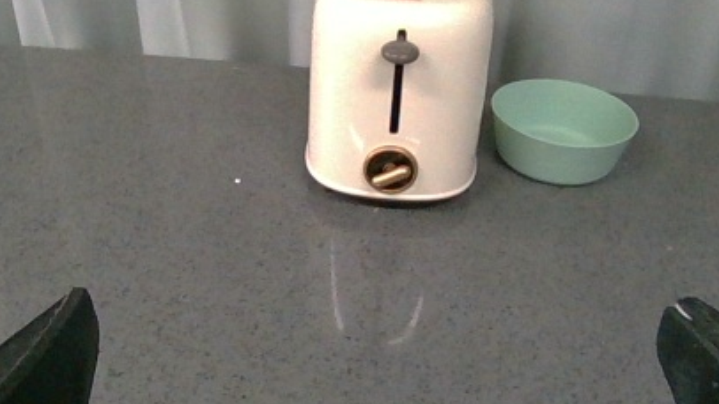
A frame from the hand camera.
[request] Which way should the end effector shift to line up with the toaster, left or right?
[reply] Right!
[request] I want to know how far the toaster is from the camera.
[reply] Maybe 452 millimeters.
